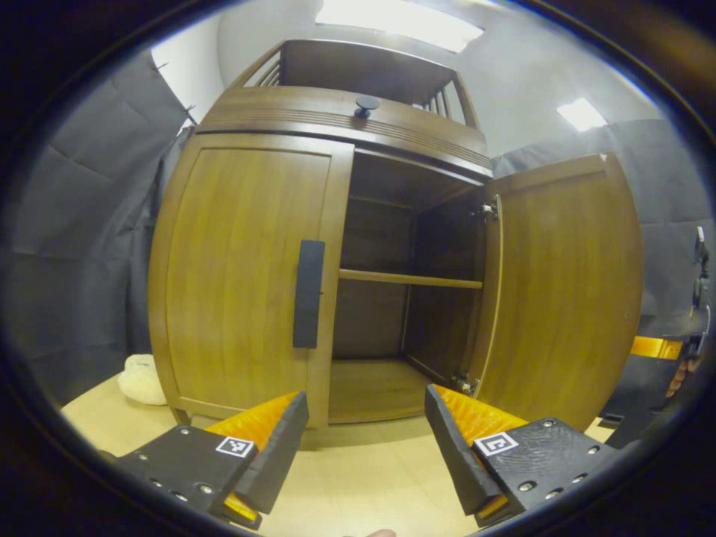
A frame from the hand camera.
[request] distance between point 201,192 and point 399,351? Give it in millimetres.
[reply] 338 millimetres.
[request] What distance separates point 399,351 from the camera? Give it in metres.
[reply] 0.340 metres.
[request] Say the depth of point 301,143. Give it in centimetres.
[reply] 14.9 centimetres.
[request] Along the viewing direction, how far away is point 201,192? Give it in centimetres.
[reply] 13.4 centimetres.
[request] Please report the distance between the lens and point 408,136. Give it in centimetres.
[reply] 17.3 centimetres.
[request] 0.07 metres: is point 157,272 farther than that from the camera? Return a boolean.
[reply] True
